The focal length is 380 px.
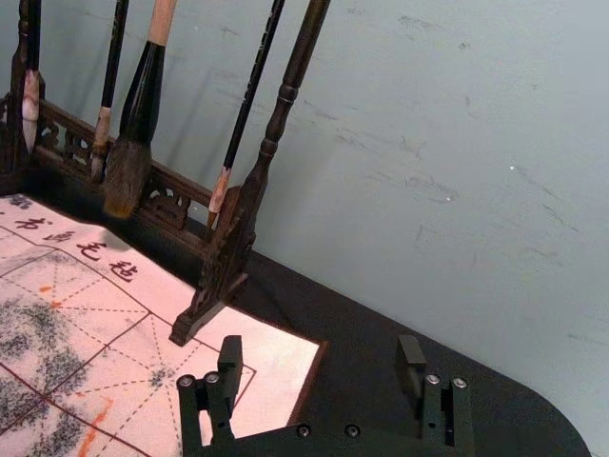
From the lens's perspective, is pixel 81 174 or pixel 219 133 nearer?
pixel 81 174

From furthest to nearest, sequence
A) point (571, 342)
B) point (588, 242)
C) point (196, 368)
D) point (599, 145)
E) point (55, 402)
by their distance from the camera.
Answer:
point (571, 342), point (588, 242), point (599, 145), point (196, 368), point (55, 402)

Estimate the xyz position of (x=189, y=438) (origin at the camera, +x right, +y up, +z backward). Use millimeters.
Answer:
(-35, -66, -117)

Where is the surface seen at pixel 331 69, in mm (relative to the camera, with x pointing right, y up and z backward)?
(29, 156, -365)

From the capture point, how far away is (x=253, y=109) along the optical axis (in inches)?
15.70

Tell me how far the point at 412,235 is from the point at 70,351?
1.046 feet

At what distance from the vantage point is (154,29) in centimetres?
25.6

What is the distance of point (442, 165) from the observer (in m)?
0.366

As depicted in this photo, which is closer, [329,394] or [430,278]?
[329,394]

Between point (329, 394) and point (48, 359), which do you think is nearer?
point (48, 359)

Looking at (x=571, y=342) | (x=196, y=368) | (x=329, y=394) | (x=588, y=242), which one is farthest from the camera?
(x=571, y=342)

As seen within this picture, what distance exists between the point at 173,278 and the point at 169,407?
13.3 centimetres

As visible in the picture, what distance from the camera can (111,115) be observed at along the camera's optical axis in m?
0.454

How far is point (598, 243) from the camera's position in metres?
0.350

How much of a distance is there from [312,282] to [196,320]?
0.171m

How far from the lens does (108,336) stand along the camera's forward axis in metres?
0.274

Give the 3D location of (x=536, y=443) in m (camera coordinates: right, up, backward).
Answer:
(0.215, -0.197, -0.341)

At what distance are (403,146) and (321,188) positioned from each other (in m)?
0.096

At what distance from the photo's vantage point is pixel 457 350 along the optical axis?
0.423m

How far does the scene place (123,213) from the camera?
0.313 meters

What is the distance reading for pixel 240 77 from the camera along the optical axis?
1.293 ft

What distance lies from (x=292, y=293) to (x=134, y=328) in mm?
165

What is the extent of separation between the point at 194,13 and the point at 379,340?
15.29 inches
